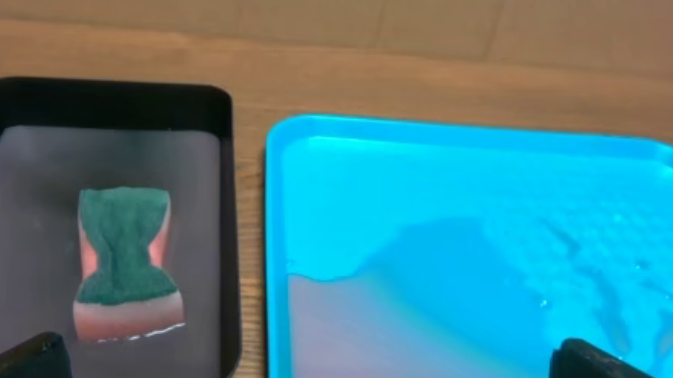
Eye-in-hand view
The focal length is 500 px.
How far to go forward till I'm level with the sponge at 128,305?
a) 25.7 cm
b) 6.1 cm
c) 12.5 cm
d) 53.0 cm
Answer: c
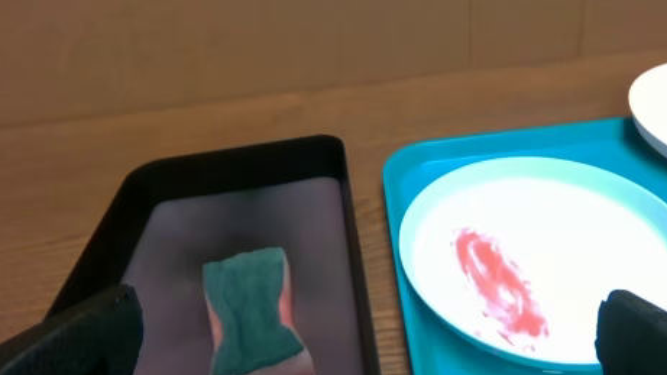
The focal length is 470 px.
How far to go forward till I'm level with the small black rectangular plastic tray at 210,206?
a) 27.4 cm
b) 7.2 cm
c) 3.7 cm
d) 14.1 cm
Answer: a
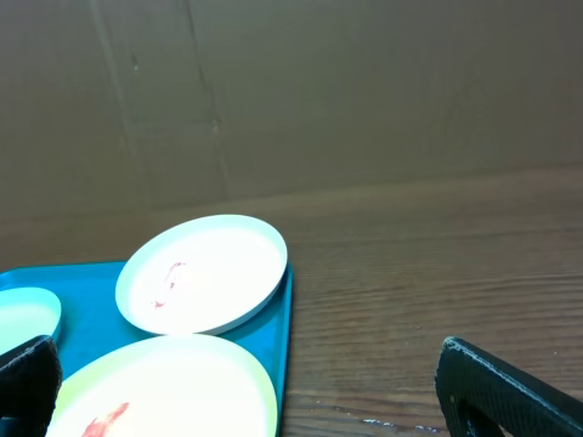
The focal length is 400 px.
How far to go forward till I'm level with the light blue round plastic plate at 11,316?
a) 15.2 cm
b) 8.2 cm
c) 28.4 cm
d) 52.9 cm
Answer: c
